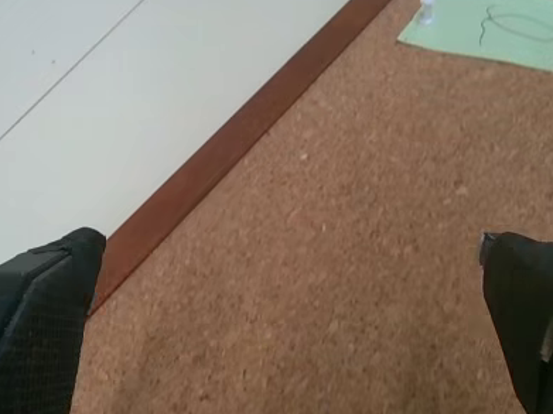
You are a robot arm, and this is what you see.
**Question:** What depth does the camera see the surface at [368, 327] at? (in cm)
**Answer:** 16.2 centimeters

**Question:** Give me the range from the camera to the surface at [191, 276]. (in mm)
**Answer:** 183 millimeters

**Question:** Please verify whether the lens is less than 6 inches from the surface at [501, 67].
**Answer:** no

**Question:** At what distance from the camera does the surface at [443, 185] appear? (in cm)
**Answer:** 19.3 centimeters

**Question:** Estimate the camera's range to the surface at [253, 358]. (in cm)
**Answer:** 16.1 centimeters

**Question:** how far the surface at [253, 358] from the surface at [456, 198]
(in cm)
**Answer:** 8.6 centimeters

